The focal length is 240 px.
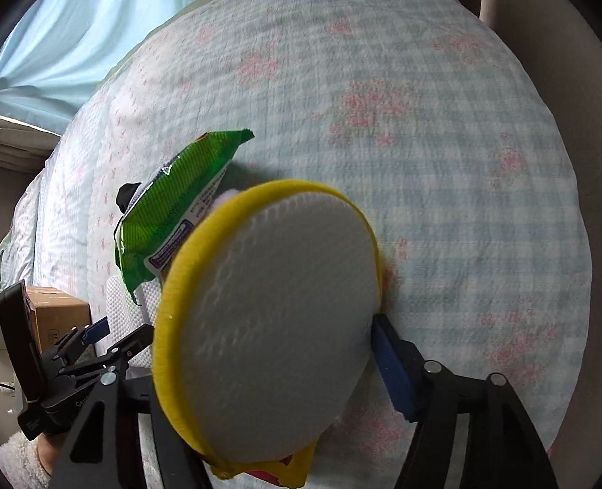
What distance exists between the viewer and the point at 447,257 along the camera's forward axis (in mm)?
107

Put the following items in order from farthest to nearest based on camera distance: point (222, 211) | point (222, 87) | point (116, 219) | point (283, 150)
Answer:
point (116, 219)
point (222, 87)
point (283, 150)
point (222, 211)

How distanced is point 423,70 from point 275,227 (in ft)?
0.506

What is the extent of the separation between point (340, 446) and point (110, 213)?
341 millimetres

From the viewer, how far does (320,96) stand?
0.142 metres

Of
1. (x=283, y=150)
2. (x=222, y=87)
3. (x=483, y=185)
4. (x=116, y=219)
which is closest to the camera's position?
(x=483, y=185)

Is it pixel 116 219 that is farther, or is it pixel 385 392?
pixel 116 219

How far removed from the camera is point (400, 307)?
0.374 ft

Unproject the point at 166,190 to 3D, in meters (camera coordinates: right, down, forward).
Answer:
(-0.070, -0.029, 0.112)

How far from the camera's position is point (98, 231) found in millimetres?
253

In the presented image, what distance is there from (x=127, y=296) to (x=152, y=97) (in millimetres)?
247

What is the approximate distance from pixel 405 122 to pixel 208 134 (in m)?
0.114

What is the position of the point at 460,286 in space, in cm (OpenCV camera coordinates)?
(8.1, 2.0, 10.3)

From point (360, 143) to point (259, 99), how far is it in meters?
0.089

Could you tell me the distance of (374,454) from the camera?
0.348 ft

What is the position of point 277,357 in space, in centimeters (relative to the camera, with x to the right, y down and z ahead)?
(-0.7, 3.2, 6.3)

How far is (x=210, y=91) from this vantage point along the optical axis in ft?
0.605

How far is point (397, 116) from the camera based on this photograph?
123 mm

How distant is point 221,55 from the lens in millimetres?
188

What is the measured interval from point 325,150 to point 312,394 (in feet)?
0.414

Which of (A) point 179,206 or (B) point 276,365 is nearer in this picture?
(B) point 276,365

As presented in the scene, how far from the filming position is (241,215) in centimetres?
5.8
